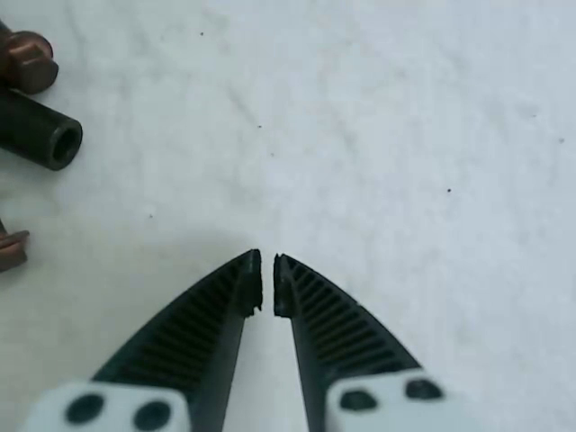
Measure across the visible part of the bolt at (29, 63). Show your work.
Real size ≈ 2.0 cm
Opposite edges: (29, 31), (29, 94)
Size in pixels = 94 − 31 = 63 px
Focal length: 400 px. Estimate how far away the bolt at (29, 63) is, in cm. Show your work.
Distance = focal length × real size ÷ size in pixels = 400 × 2.0 ÷ 63 = 12.7 cm
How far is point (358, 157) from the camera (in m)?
0.159
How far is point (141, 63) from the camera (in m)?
0.156
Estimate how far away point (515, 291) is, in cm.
15.7
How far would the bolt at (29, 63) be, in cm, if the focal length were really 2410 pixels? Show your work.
Distance = focal length × real size ÷ size in pixels = 2410 × 2.0 ÷ 63 = 76.5 cm
